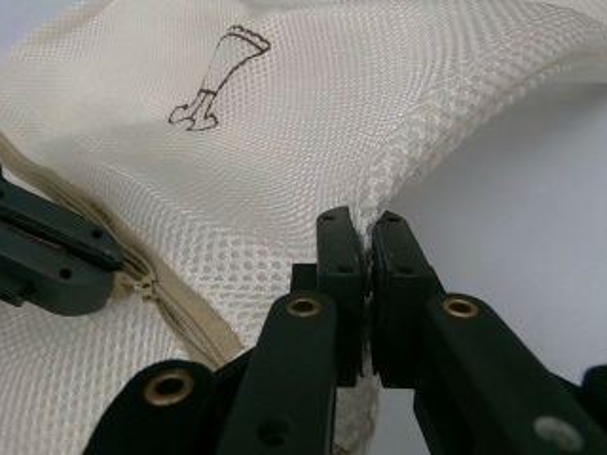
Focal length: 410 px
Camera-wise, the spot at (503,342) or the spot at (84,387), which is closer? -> the spot at (503,342)
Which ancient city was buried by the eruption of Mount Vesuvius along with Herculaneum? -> Pompeii
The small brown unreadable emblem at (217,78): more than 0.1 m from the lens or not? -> yes
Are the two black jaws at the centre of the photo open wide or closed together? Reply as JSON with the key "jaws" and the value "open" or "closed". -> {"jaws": "closed"}
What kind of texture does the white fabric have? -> A mesh of small holes
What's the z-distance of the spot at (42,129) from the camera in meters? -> about 0.263 m
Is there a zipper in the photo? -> Yes, there is a beige zipper on the left side.
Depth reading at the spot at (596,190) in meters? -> about 0.175 m
